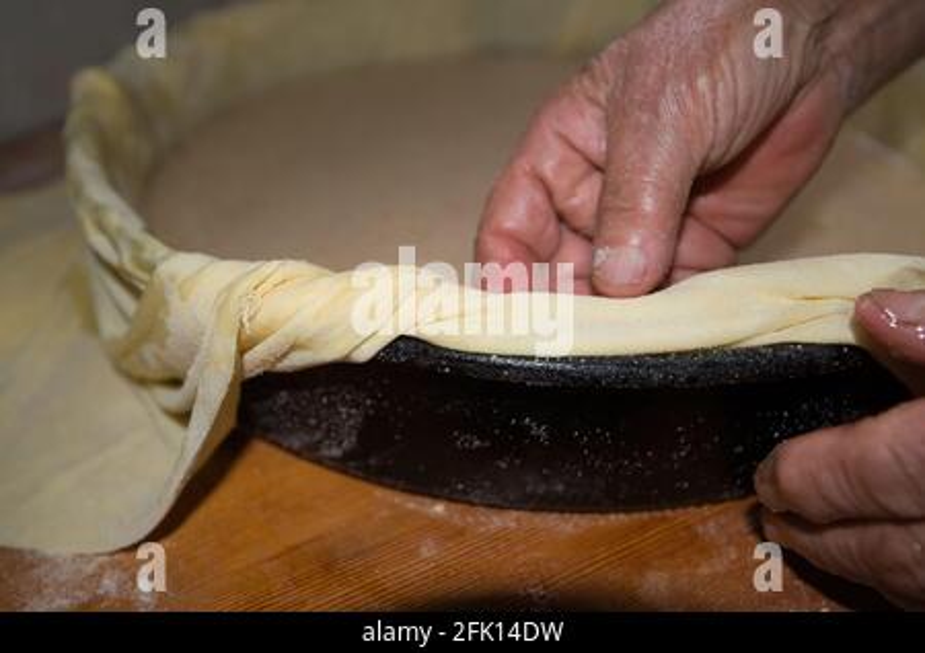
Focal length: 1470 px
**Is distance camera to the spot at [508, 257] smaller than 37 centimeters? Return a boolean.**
False

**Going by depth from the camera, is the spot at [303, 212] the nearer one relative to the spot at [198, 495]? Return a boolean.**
False

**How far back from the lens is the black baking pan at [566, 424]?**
47.6 centimeters

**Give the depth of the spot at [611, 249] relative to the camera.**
48.5 centimeters

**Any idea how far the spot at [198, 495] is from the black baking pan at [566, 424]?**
15.5 centimeters

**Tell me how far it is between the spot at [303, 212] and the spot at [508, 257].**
12.3 centimeters

